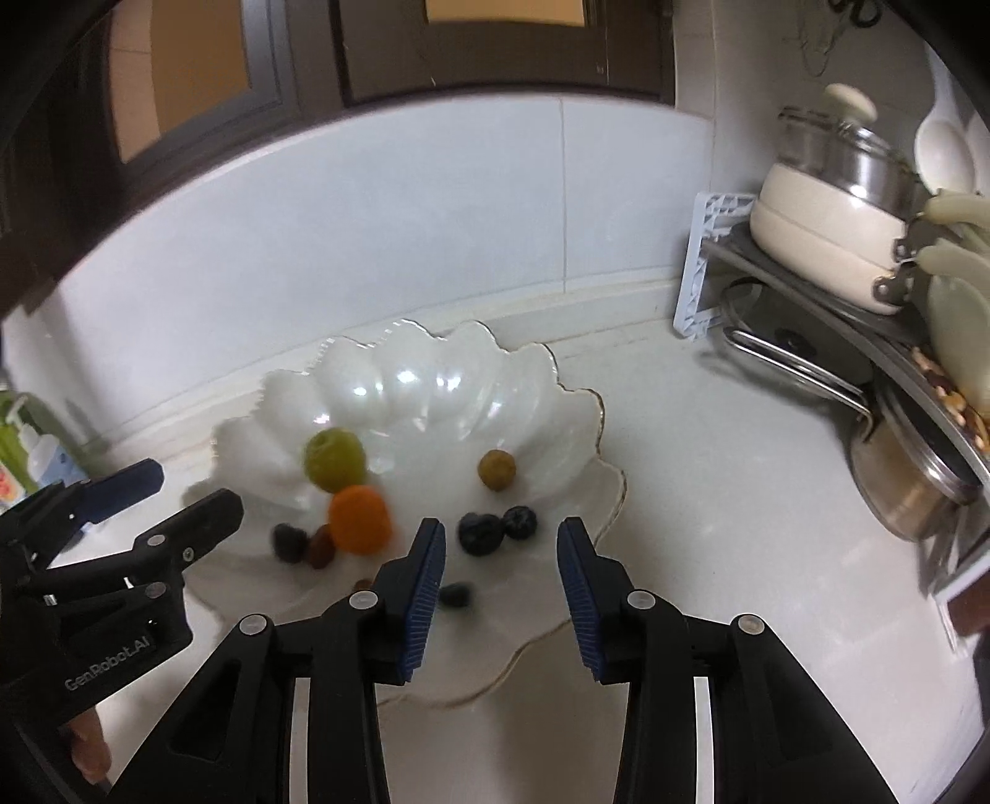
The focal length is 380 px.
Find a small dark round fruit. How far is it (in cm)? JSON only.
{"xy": [479, 531], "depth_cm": 21.6}
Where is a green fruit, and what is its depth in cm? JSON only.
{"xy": [335, 453], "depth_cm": 24.3}
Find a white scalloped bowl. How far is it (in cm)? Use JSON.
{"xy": [427, 403], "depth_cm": 31.0}
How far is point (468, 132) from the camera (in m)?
0.24
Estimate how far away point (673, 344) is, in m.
0.38
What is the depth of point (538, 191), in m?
0.29
